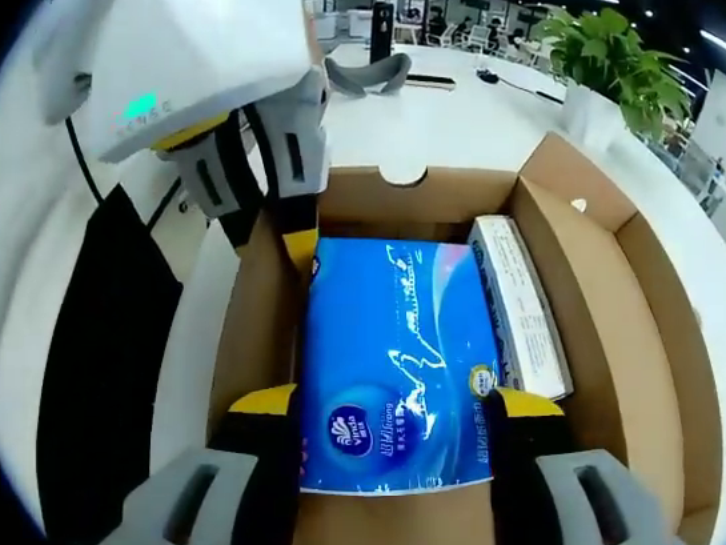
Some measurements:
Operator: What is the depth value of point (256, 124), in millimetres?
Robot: 106
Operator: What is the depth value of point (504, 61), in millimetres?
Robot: 1043
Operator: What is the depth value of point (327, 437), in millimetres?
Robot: 96
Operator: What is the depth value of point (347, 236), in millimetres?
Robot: 190
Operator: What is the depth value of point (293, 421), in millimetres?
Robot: 88
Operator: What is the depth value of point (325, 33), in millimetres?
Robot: 1479
